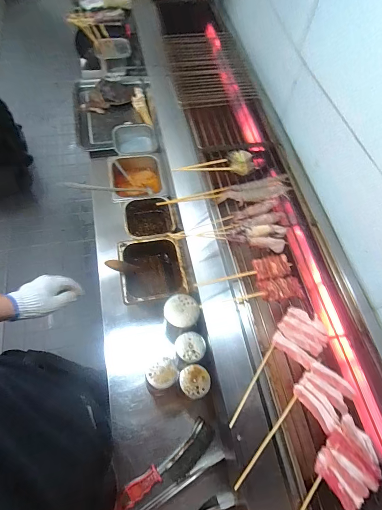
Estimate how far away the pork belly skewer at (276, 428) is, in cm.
48.8
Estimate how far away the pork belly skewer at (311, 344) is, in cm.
53.5
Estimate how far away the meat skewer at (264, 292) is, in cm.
60.4
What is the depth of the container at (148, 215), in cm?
86.9
